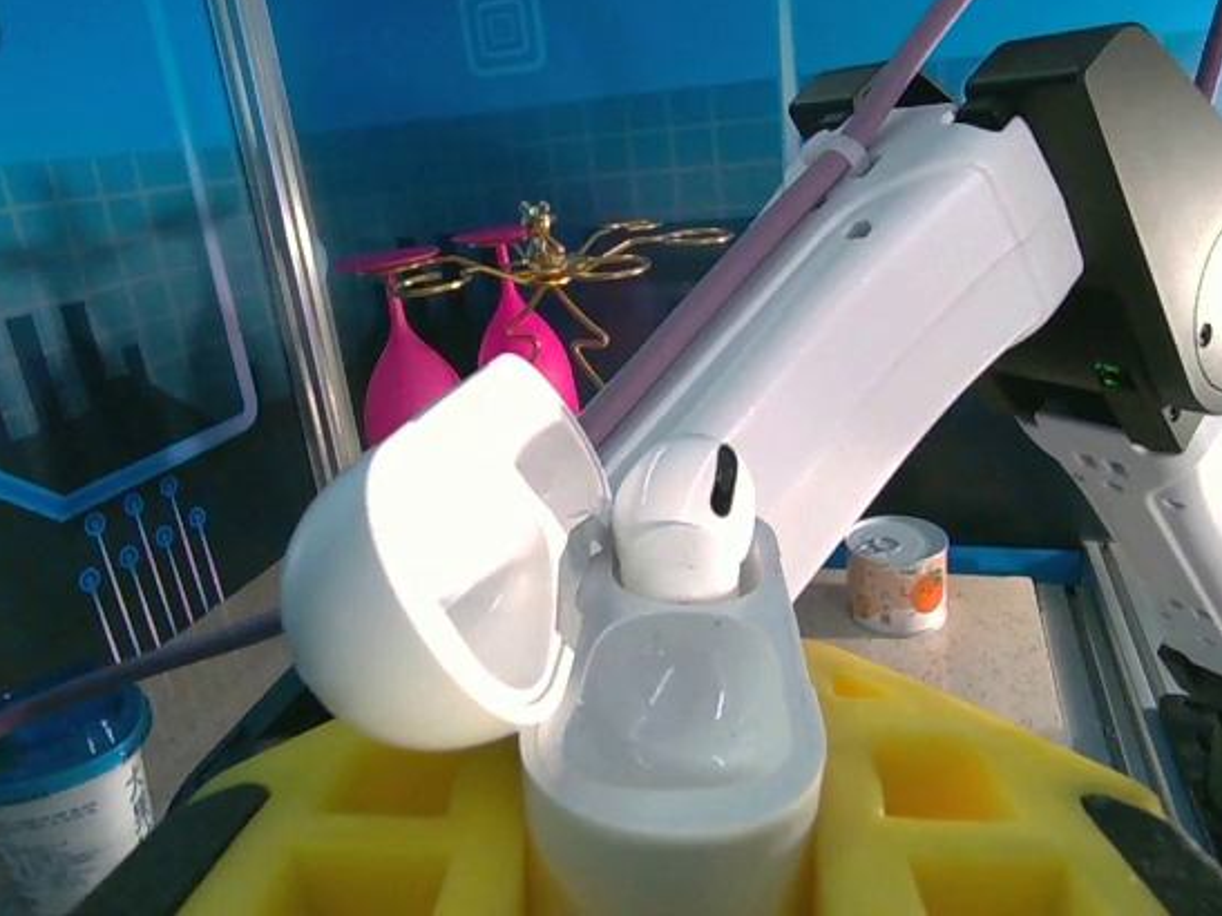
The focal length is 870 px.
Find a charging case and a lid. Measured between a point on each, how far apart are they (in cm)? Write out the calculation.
Charging case: pixel (657, 704), depth ≈ 6.1 cm
Lid: pixel (425, 595), depth ≈ 5.2 cm
Gap in the image plane ≈ 1.7 cm
Depth gap = 6.1 - 5.2 = 0.9 cm
Straight-line distance = √(gap in the image plane² + depth gap²) = √(1.7² + 0.9²) = 1.9 cm
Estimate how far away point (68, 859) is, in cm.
45.7
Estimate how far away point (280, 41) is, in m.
0.809
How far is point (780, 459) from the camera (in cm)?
17.9
